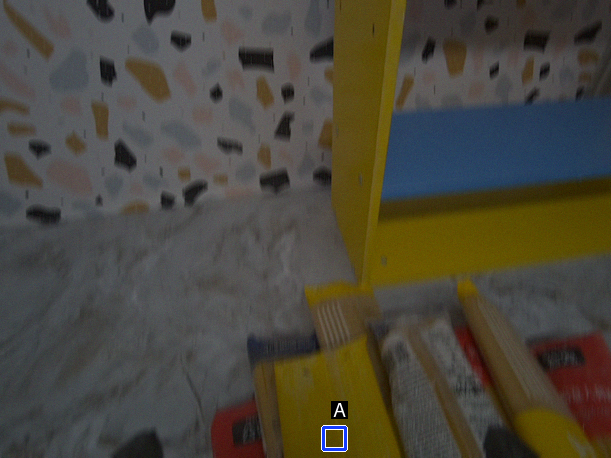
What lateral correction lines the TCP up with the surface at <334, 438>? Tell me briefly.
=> Around 0.9 centimeters right.
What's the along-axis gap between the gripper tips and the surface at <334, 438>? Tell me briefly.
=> 9.8 centimeters ahead.
